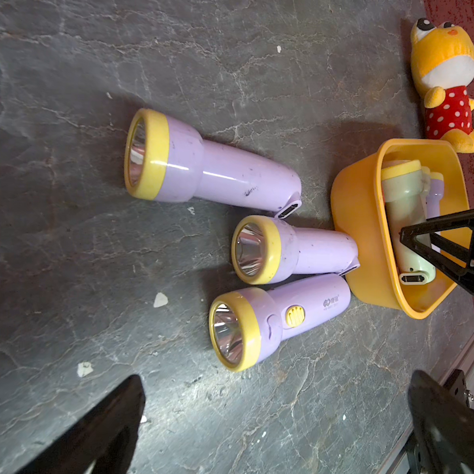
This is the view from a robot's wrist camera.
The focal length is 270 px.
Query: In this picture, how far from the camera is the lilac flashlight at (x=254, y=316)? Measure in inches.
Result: It's roughly 6.3 in from the lens.
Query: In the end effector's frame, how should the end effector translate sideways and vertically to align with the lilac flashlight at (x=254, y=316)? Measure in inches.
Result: Move 0.5 in left and 1.0 in down.
